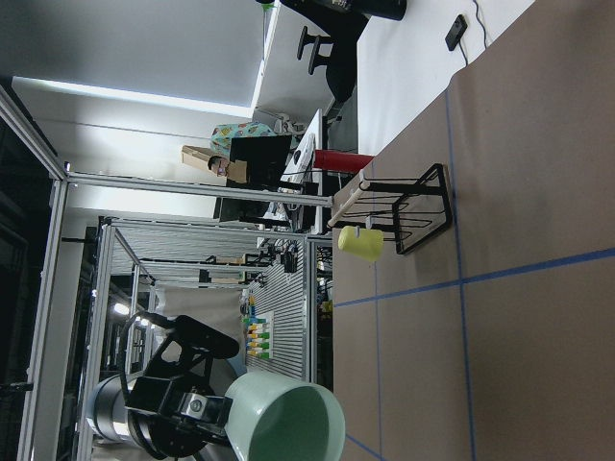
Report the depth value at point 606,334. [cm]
Roughly 51.7cm.
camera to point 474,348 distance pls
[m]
Roughly 0.763m.
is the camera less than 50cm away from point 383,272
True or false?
False.
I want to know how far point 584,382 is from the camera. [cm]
Roughly 54.2cm.
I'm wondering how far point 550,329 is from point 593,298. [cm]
Roughly 8.5cm.
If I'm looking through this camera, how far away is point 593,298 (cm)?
Roughly 53.7cm.
